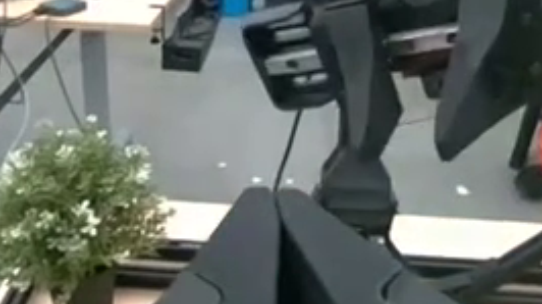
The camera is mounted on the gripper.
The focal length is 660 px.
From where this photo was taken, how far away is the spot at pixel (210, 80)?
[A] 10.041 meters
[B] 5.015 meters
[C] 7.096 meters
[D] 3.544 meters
[D]
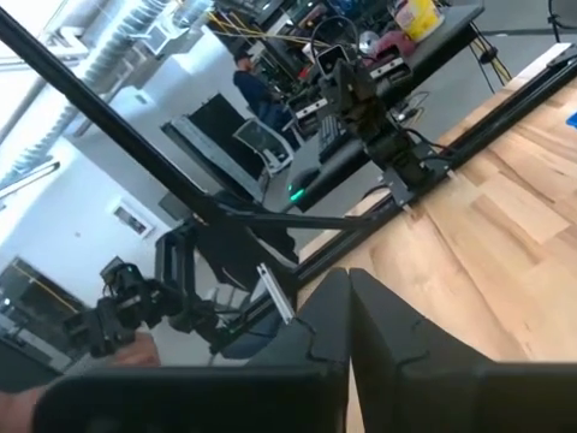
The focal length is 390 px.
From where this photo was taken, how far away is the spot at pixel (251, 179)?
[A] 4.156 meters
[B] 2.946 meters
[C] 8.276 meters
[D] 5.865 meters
[D]
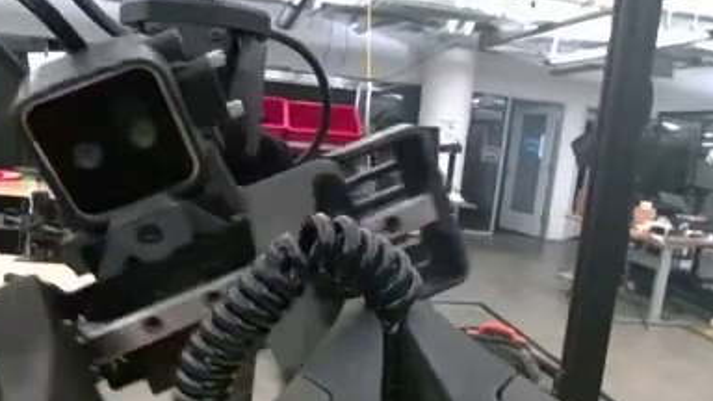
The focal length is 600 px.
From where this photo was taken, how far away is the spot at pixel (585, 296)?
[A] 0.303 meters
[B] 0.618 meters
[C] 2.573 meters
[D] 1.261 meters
[B]
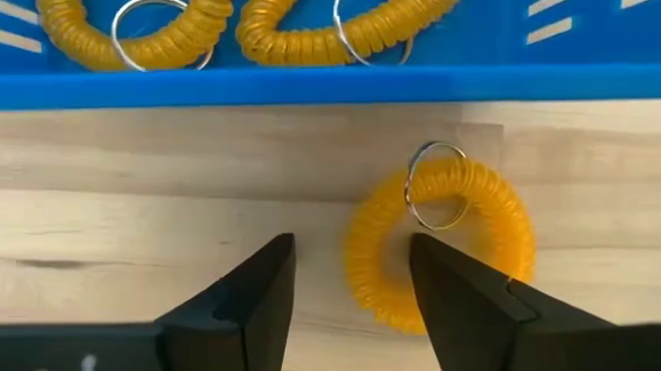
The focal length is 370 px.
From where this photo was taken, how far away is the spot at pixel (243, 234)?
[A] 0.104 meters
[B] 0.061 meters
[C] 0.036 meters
[A]
